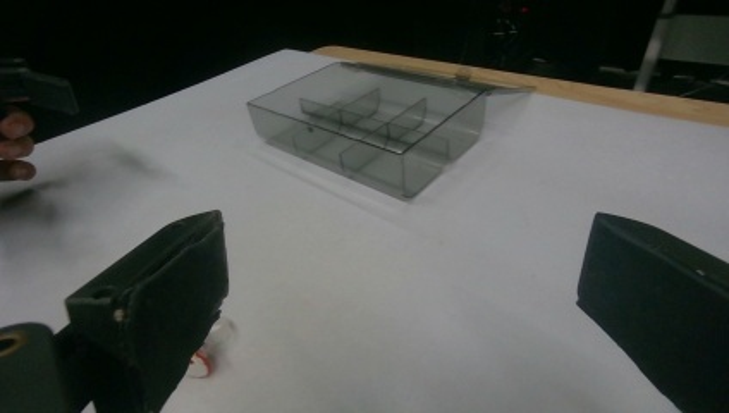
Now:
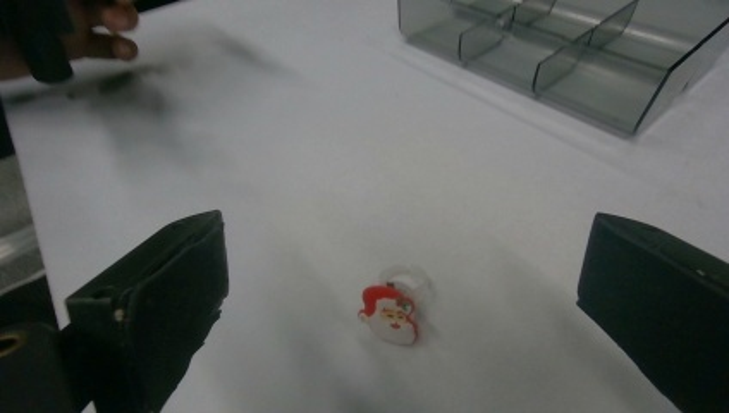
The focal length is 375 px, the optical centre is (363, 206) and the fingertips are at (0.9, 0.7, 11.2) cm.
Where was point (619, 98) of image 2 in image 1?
[404, 173]
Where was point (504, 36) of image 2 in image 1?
[335, 134]
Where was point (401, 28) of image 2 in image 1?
[259, 133]
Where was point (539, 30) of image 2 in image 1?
[358, 128]
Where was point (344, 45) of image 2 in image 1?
[218, 150]
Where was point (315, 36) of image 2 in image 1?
[197, 144]
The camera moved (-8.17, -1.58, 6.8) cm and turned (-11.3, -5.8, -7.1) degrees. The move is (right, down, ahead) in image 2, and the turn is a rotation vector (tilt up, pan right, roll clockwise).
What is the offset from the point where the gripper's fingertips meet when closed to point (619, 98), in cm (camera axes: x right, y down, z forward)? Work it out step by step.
In image 1: (404, 173)
Lens distortion: small
Without the rotation = (404, 173) rotated by (11.3, 5.8, 7.1) degrees = (454, 103)
Parallax in x = 454 - 619 = -165 px
Pixels from centre = 454 - 363 = 91 px
Depth = (focal length * move right - pixels from centre * move ahead) / parallax = (375 * (-8.17) - 91 * 6.8) / (-165) = (-3063.75 - 618.8) / (-165) = -3682.55 / (-165) = 22.3 cm
Right of the camera ~ 15.4 cm
Down from the camera ~ -6.4 cm
From the fingertips = (right, down, depth) - fingertips = (15.4, -6.4, 22.3) - (0.9, 0.7, 11.2) = (14.5, -7.1, 11.1) cm
Is that point where the fingertips would close? no
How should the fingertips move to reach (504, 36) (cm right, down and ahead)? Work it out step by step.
In image 1: (335, 134)
Lens distortion: small
Without the rotation = (335, 134) rotated by (11.3, 5.8, 7.1) degrees = (387, 53)
Parallax in x = 387 - 504 = -117 px
Pixels from centre = 387 - 363 = 24 px
Depth = (focal length * move right - pixels from centre * move ahead) / parallax = (375 * (-8.17) - 24 * 6.8) / (-117) = (-3063.75 - 163.2) / (-117) = -3226.95 / (-117) = 27.6 cm
Right of the camera = (x - centre x) * depth / focal length = (504 - 363) * 27.6 / 375 = 10.4 cm
Down from the camera = (y - centre y) * depth / focal length = (36 - 206) * 27.6 / 375 = -12.5 cm
From the fingertips = (right, down, depth) - fingertips = (10.4, -12.5, 27.6) - (0.9, 0.7, 11.2) = (9.5, -13.2, 16.4) cm
Is that point where the fingertips would close? no
